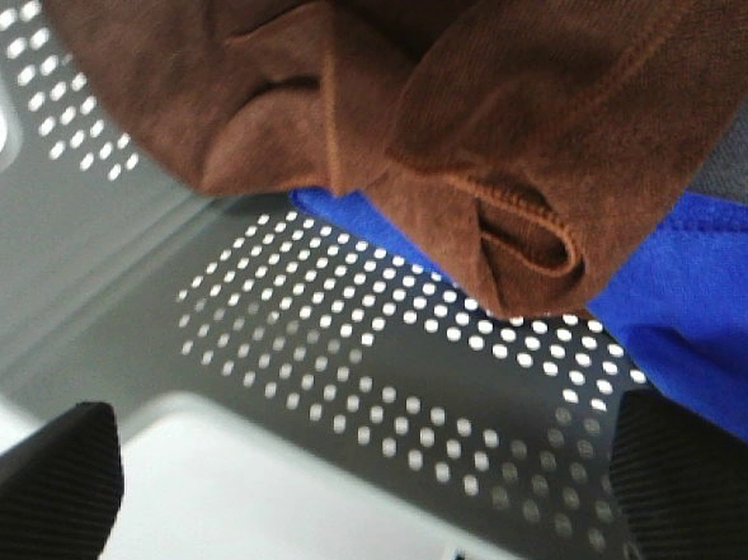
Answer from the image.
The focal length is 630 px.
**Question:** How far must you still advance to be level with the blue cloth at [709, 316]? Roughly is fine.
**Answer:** Roughly 10cm.

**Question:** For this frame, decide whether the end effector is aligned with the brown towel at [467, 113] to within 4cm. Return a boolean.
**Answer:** False

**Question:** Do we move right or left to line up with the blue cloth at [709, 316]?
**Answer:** Right.

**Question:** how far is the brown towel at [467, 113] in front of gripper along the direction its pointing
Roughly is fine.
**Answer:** Roughly 8cm.

